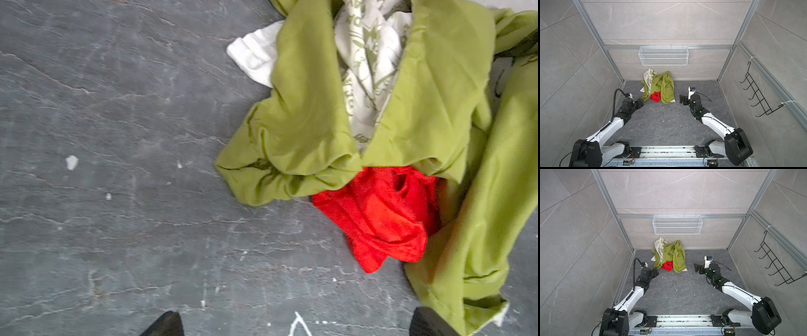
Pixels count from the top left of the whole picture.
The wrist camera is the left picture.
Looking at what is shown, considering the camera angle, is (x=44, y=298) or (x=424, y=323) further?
(x=44, y=298)

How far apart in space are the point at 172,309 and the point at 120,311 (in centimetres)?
3.1

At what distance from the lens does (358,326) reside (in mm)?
245

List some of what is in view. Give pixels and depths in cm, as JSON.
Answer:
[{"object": "red cloth", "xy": [379, 215], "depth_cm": 23.3}, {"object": "large olive-green cloth", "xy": [418, 106], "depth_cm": 21.8}, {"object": "white floral-print cloth", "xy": [371, 32], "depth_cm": 25.5}]

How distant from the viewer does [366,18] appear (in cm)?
26.3

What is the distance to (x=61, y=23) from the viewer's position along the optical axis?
0.255 m

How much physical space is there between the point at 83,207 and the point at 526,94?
14.42 inches

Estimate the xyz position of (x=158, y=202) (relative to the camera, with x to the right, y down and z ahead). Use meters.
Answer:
(-0.083, 0.025, 0.227)

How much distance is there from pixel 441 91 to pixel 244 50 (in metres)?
0.195

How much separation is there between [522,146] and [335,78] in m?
0.175

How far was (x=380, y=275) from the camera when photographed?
0.273 m

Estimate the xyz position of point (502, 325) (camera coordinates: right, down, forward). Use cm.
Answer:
(28.1, 17.8, 30.5)

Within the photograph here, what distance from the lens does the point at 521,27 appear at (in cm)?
27.6

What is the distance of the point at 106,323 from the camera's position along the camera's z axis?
18.9 centimetres

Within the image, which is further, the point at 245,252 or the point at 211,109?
the point at 211,109

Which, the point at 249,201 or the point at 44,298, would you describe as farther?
the point at 249,201

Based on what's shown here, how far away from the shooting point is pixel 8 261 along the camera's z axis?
186 millimetres

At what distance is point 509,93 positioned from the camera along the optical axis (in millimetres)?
235
